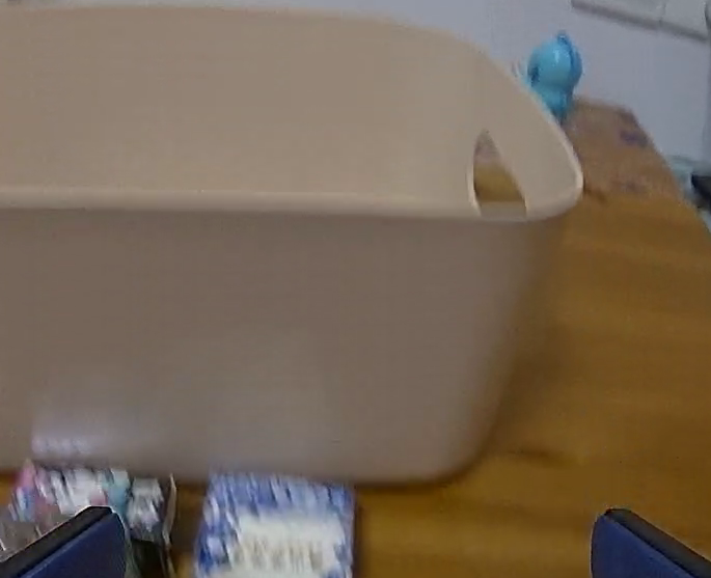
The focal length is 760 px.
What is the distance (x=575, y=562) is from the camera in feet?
0.819

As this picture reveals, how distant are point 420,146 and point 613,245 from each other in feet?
0.495

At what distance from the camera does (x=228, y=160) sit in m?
0.384

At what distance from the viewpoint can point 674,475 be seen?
11.42 inches

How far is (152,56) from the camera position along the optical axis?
35.4 centimetres

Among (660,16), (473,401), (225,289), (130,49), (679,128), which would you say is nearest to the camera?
(225,289)

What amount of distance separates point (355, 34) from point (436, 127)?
59 millimetres

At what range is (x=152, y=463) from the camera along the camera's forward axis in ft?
0.776

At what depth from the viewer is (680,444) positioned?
1.004 ft

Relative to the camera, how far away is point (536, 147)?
0.267 m

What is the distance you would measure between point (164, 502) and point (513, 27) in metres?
0.564

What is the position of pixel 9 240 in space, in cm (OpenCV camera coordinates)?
(-8.6, -1.3, 18.0)

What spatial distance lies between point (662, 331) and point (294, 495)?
0.233 metres

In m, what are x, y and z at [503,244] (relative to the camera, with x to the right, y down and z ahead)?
(0.039, -0.012, 0.202)

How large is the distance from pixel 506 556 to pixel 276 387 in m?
0.101

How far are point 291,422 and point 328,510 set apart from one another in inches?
1.16

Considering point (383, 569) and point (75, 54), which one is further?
point (75, 54)

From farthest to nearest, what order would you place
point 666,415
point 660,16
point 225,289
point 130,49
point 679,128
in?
point 679,128 → point 660,16 → point 130,49 → point 666,415 → point 225,289

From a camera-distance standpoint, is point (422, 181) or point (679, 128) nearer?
point (422, 181)

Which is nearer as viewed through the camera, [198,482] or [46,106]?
[198,482]

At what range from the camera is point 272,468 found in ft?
0.799

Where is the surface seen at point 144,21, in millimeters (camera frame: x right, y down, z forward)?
(-100, -128, 345)

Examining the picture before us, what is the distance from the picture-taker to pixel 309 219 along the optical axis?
187 mm
